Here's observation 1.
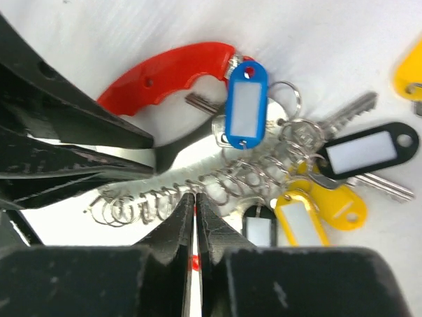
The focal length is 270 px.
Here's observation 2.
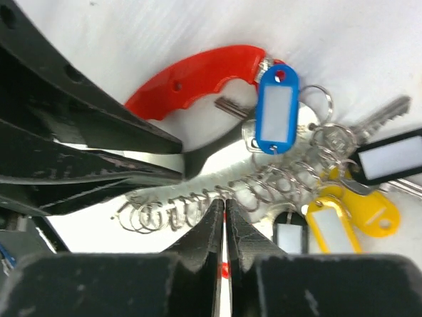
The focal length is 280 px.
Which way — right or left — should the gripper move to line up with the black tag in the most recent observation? right
